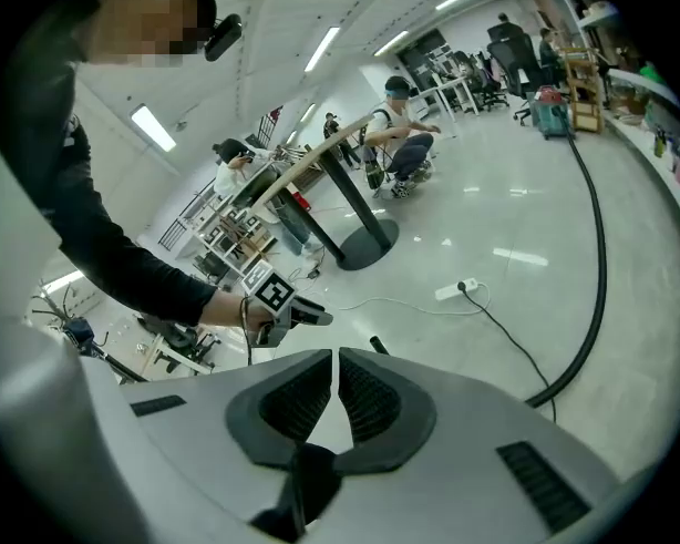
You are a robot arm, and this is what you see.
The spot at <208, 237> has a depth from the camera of 10.1 ft.
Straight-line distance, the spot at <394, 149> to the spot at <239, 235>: 8.6 ft.
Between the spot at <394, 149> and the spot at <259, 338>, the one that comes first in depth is the spot at <259, 338>.
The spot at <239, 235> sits 8.5 ft from the camera.
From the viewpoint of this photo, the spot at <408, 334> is 2.3 ft away.
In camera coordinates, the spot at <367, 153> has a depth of 4.9 ft.
